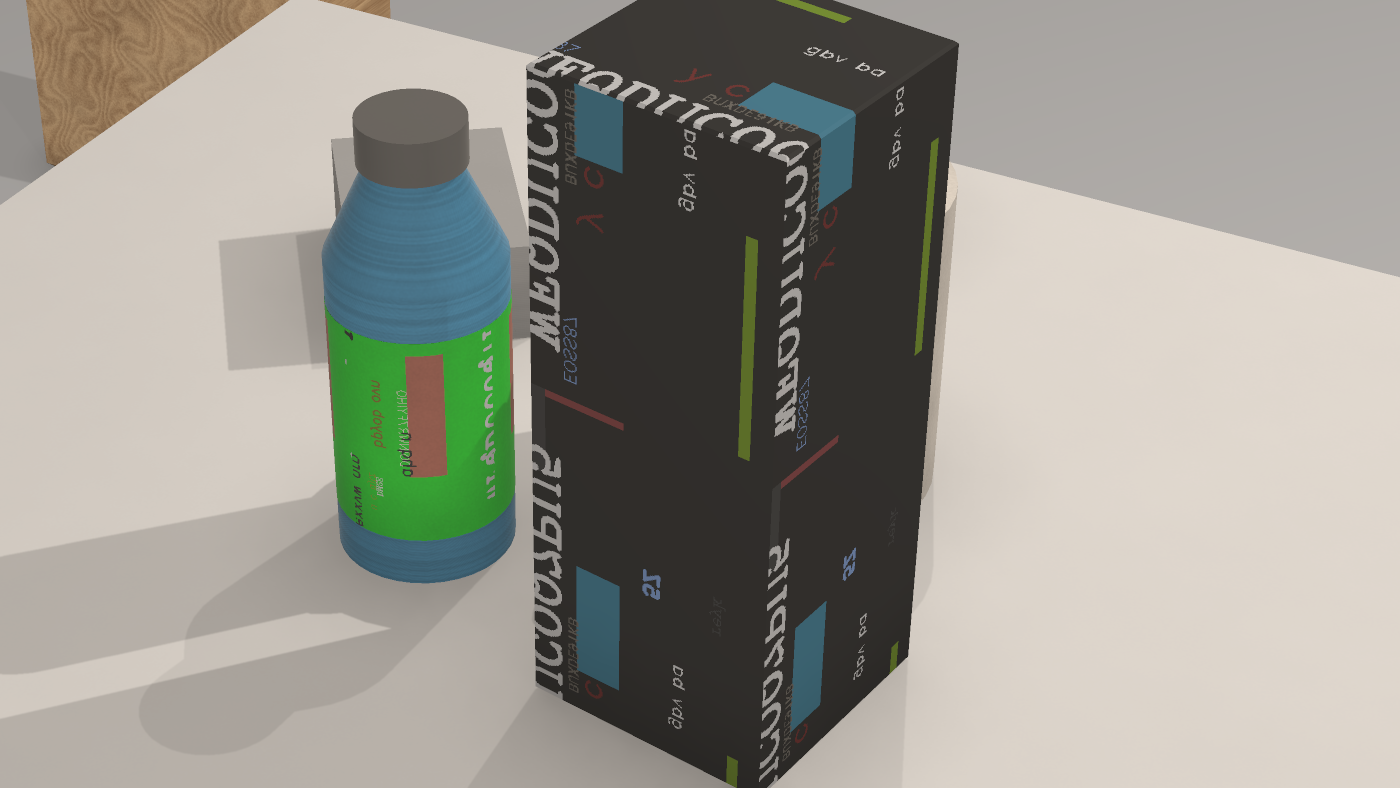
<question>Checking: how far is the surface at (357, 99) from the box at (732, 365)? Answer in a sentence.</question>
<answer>It's about 15.9in.</answer>
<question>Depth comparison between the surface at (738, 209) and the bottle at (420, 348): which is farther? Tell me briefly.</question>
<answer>Probably the bottle at (420, 348).</answer>
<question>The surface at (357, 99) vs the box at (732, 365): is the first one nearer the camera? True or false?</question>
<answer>False.</answer>
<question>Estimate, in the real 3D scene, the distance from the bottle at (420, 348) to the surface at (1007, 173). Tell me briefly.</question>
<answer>Approximately 64.6in.</answer>
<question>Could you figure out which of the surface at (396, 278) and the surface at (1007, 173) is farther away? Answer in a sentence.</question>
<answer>The surface at (1007, 173) is further away.</answer>
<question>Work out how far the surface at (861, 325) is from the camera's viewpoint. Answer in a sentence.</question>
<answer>The depth is 25.8in.</answer>
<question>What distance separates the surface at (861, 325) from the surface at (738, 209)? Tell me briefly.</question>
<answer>Close to 2.3in.</answer>
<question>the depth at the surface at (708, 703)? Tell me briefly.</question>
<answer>About 27.5in from the camera.</answer>
